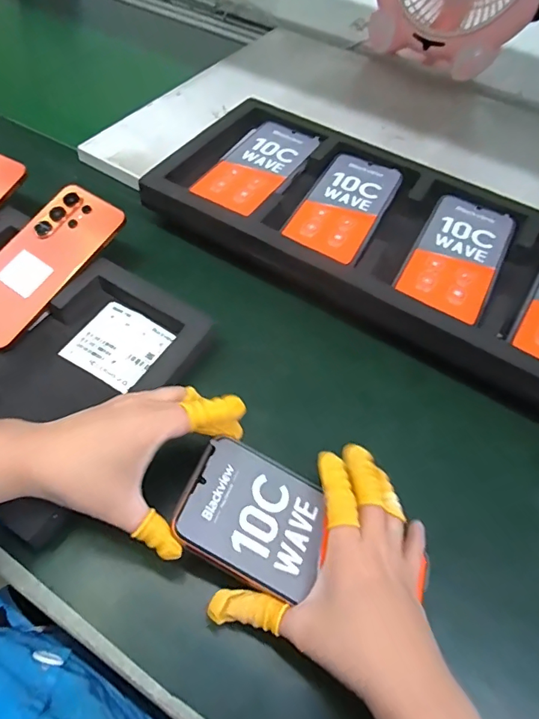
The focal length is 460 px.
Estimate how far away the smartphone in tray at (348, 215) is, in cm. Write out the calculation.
Opposite edges: (369, 162), (315, 251)
Real span: about 10.8 cm
Span in the image = sqrt((369 - 315)^2 + (251 - 162)^2) = 104 px
Depth = focal length * real span / span in the image = 460 * 10.8 / 104 = 47.8 cm
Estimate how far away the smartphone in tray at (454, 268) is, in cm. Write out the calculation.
Opposite edges: (478, 205), (432, 308)
Real span: about 10.8 cm
Span in the image = sqrt((478 - 432)^2 + (308 - 205)^2) = 113 px
Depth = focal length * real span / span in the image = 460 * 10.8 / 113 = 44.0 cm
